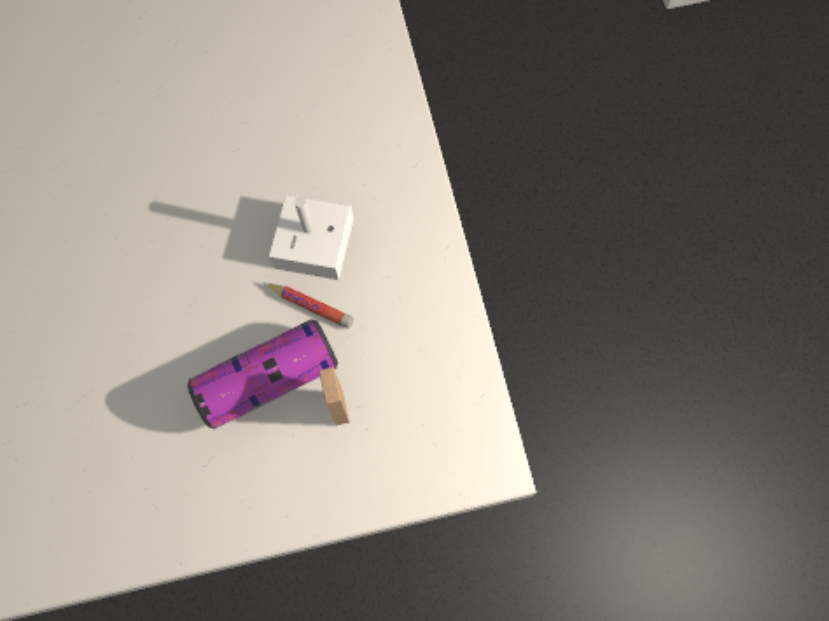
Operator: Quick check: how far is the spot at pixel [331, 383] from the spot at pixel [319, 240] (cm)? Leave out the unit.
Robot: 17
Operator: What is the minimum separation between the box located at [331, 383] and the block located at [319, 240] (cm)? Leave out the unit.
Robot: 12
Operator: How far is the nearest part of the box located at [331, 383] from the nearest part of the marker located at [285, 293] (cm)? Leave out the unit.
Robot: 6
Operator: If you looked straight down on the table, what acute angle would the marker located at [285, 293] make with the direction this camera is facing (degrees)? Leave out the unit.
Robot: 63
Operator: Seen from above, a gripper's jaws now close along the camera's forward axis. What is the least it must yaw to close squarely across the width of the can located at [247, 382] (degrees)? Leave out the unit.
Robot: 28
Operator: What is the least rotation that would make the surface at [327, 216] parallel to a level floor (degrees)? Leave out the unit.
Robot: 0
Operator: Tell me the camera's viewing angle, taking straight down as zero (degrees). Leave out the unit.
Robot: 20
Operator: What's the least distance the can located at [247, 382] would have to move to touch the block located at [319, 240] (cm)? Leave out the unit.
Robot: 6
